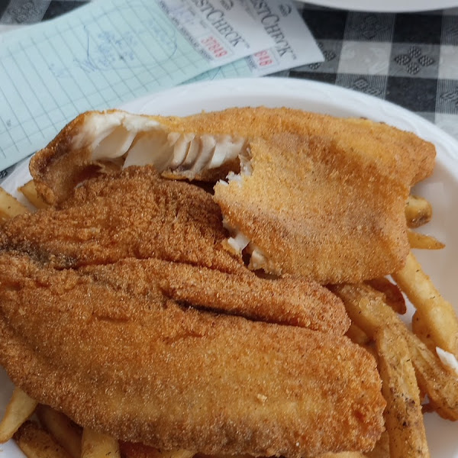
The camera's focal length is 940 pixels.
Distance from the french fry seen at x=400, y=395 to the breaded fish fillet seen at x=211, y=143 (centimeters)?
Roughly 13.9 cm
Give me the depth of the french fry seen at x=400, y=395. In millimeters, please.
Roughly 383 mm
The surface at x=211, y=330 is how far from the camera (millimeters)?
Roughly 374 mm
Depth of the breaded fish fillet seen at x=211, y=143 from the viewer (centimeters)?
Roughly 42.6 cm
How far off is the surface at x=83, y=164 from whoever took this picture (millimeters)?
Roughly 431 mm
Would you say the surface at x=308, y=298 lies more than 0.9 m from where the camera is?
No
